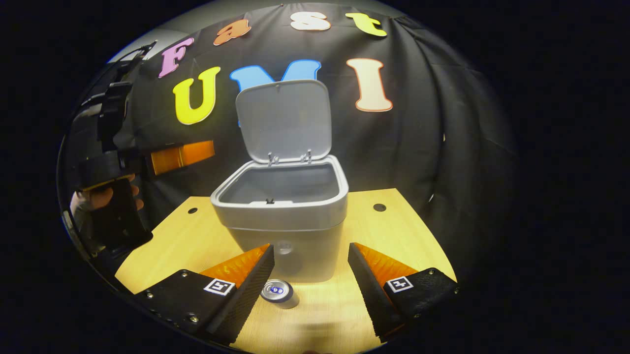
Input: What's the straight distance from the wooden desktop near (393, 236) over to pixel (428, 144) (cm)? Just the number.
Output: 53.7
Input: Range to the silver pop can near (278, 292) (cm)? Just the number.
Output: 18.7
Input: What is the distance between the camera and the grey garbage bin near (283, 231) (cm)? Just the number.
Output: 19.5
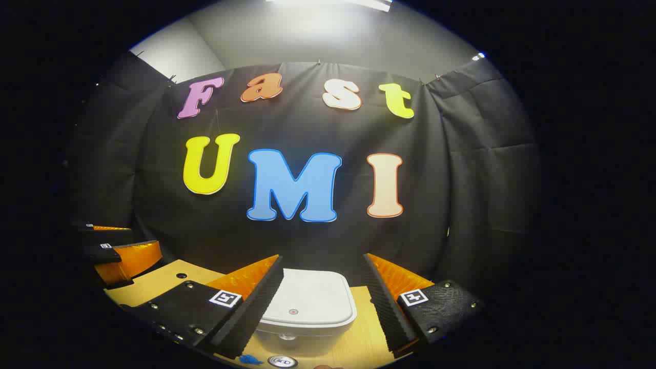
Input: What's the straight distance from pixel (308, 68) over to pixel (286, 86) (cm)? Just the number.
Output: 19.1
Input: Range to pixel (286, 86) (cm)? Just the number.
Output: 60.7
Input: What is the distance between the camera and pixel (254, 249) (cm)? Just the number.
Output: 56.8
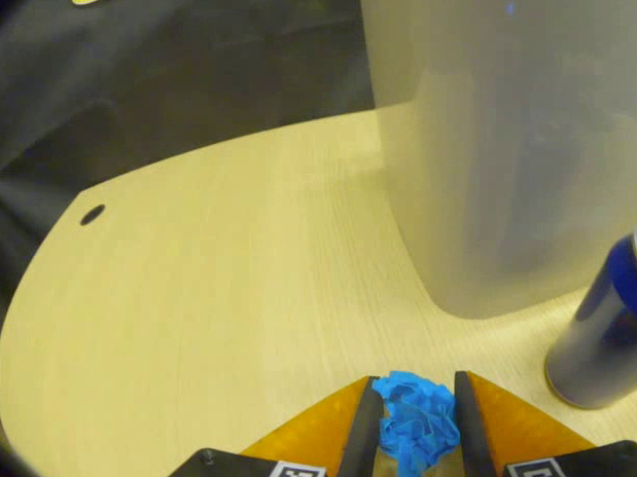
Input: What's the straight distance from pixel (243, 49) over to pixel (441, 50) (cm)? Just the number.
Output: 54.0
Input: Range to the crumpled paper near (416, 425) (cm)? Just the number.
Output: 10.7
Input: What is the distance between the camera and the pale wooden worktop near (198, 293) (cm)? Just the number.
Output: 27.6
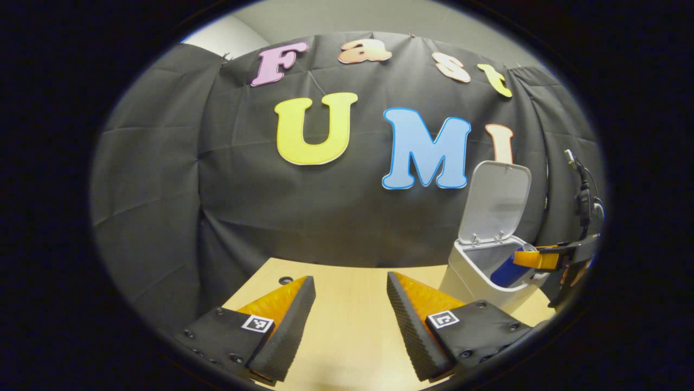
Input: What's the straight distance from pixel (246, 250) over to the bin near (466, 271) (cm)? Just the number.
Output: 90.8
Input: Range to pixel (390, 307) (cm)? Just the number.
Output: 46.4
Input: What is the distance between the camera and pixel (412, 290) (cm)? Just the number.
Output: 10.2
